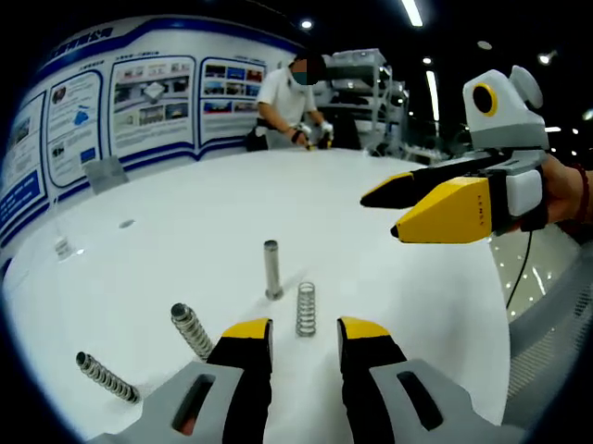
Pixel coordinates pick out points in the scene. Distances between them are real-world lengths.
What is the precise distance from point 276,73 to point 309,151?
0.649 meters

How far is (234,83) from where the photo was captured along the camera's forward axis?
1.831m

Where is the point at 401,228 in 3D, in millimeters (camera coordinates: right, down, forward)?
(40, 1, 71)

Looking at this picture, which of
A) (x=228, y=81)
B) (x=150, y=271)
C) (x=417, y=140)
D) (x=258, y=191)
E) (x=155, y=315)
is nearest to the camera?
(x=155, y=315)

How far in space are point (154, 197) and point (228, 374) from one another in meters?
0.545

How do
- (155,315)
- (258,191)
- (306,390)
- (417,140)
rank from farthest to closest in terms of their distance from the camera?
(417,140), (258,191), (155,315), (306,390)

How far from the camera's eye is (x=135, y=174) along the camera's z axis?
1402 mm

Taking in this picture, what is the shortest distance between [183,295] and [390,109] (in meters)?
3.625

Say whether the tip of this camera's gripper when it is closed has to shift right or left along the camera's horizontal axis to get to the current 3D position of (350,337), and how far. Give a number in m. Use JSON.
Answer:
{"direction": "right", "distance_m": 0.021}

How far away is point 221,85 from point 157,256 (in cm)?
238.3

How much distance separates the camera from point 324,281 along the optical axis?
0.197 m

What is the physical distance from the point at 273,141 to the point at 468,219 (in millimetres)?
1454

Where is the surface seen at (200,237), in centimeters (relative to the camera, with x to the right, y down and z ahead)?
(-14.8, 1.6, 26.2)

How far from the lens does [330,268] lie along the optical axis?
0.216 m

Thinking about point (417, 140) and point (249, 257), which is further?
point (417, 140)

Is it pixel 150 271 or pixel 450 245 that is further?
pixel 450 245

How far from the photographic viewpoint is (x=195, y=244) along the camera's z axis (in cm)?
24.5

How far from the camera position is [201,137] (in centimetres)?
185.4

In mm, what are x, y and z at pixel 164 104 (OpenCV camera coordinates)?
(-1381, -1242, 1330)

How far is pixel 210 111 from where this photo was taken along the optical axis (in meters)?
1.788

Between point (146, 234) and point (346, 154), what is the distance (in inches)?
46.00

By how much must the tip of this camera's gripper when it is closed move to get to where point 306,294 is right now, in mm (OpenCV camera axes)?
(1, 4, 58)

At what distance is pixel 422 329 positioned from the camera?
135 mm

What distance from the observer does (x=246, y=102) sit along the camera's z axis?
2.085 metres

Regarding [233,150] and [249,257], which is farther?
[233,150]

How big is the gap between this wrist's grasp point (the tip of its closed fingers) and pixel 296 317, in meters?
0.046

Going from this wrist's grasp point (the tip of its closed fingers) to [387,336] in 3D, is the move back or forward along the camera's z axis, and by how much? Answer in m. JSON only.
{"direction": "back", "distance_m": 0.038}
